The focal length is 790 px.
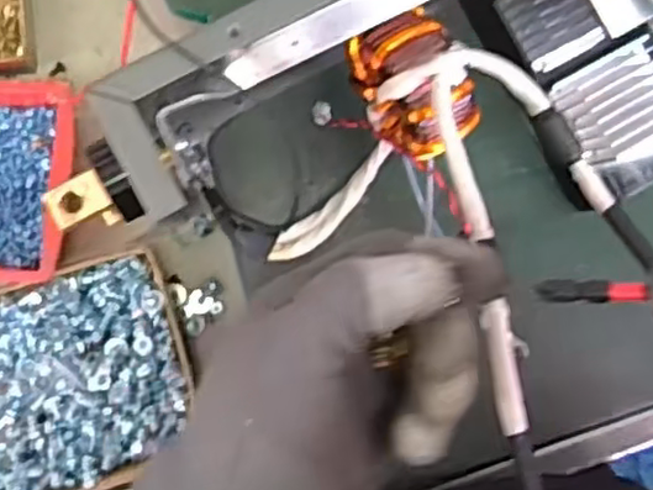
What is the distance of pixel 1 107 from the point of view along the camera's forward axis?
585 mm

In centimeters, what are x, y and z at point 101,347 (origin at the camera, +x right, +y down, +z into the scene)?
(-15.5, 6.8, 57.0)

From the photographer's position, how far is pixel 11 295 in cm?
56.4

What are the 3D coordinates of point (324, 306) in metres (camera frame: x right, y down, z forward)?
(0.000, 0.018, 0.244)

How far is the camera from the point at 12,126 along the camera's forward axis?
1.910 ft

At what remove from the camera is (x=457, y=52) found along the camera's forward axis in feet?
1.274

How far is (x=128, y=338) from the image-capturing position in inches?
22.49

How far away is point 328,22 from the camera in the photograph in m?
0.351

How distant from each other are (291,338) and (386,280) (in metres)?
0.034

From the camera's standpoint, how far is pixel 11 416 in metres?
0.575

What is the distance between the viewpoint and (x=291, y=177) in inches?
20.82

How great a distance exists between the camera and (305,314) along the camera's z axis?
0.799 ft

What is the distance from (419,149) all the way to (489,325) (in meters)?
0.121

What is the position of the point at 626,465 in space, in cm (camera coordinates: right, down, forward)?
(38.2, 27.6, 104.0)
